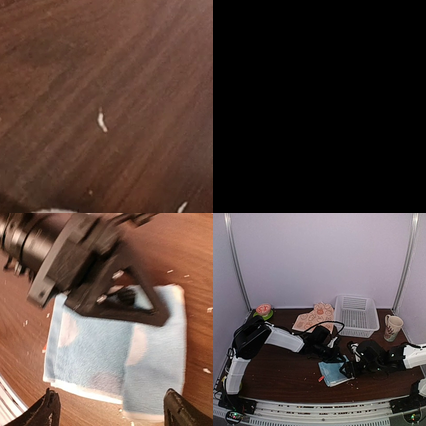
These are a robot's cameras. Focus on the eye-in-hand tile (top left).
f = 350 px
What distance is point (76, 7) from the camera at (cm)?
approximately 11.3 cm

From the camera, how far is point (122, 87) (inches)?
approximately 5.1 in

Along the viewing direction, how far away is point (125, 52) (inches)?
approximately 5.2 in

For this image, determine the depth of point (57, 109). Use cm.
approximately 10.5 cm

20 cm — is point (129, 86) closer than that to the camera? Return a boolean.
true

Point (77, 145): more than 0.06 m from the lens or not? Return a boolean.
true

